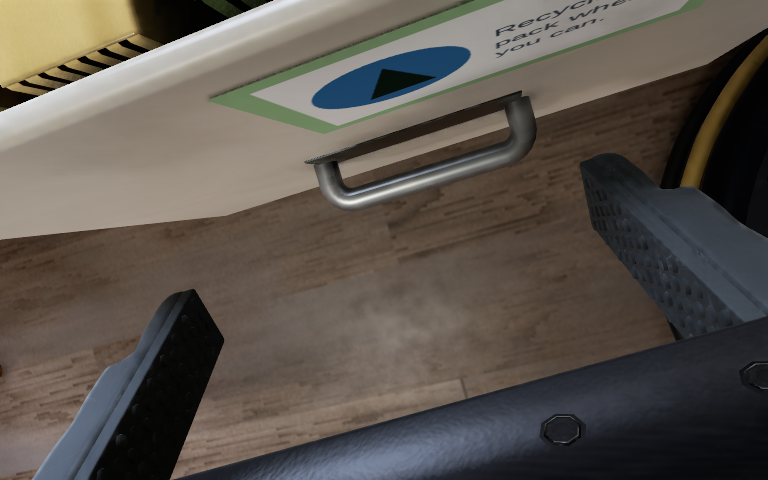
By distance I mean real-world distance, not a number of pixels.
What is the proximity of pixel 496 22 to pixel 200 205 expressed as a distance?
0.221 meters

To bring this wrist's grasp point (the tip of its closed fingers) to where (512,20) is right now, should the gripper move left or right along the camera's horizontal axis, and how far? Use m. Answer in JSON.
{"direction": "right", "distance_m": 0.028}

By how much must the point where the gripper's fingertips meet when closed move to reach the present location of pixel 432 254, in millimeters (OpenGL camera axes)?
(68, -16, -635)

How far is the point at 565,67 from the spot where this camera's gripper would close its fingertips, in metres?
0.109

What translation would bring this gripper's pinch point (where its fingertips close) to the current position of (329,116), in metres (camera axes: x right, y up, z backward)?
(-0.018, 0.043, -0.015)

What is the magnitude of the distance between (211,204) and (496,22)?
8.96 inches

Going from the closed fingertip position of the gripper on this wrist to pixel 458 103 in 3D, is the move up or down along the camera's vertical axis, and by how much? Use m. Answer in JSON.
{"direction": "up", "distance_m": 0.059}

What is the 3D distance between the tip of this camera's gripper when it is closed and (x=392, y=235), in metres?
0.645

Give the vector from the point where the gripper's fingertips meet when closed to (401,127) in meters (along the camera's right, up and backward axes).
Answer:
(0.006, 0.053, -0.081)

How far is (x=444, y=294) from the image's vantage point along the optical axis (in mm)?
793

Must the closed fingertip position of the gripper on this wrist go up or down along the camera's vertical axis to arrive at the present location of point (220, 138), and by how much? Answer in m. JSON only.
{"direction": "up", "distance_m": 0.034}

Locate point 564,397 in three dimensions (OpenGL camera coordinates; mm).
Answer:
(20, -18, -62)

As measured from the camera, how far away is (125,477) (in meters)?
0.109

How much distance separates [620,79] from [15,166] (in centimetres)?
26.9

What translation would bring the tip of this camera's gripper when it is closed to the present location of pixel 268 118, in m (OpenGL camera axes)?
(-0.033, 0.039, 0.002)

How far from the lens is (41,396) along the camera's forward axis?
0.962m

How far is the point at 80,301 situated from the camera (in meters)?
0.926

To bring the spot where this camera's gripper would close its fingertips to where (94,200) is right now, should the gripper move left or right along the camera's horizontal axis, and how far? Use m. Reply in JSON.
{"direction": "left", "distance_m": 0.106}

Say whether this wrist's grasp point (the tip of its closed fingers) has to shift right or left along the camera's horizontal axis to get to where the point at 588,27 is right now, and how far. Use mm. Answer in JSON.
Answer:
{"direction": "right", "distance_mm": 55}

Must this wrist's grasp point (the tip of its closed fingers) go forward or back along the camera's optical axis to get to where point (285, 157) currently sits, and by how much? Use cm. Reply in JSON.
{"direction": "forward", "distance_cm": 7.1}
